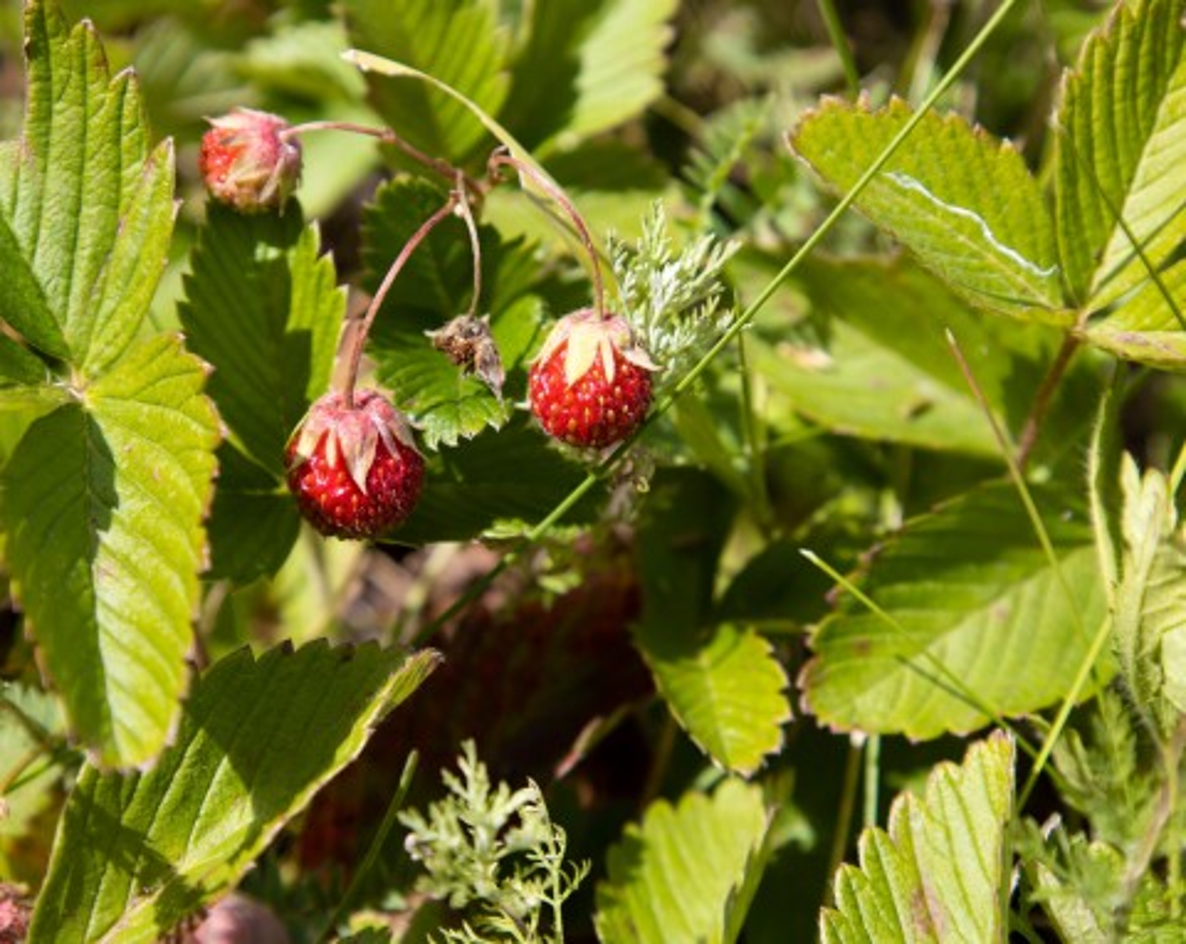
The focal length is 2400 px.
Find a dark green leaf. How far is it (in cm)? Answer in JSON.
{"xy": [945, 201], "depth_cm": 22.7}
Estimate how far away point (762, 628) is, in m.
0.250
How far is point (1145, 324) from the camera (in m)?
0.226
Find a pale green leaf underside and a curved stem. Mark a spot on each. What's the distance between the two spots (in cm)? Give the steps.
Pale green leaf underside: at (962, 621), depth ≈ 23.7 cm
Curved stem: at (384, 292), depth ≈ 22.1 cm
Difference across the image ≈ 6.4 cm
Depth difference = 23.7 - 22.1 = 1.6 cm
Distance = √(difference across the image² + depth difference²) = √(6.4² + 1.6²) = 6.6 cm
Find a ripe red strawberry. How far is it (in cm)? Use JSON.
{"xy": [354, 465], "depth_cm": 21.1}
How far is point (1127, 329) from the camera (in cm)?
22.7
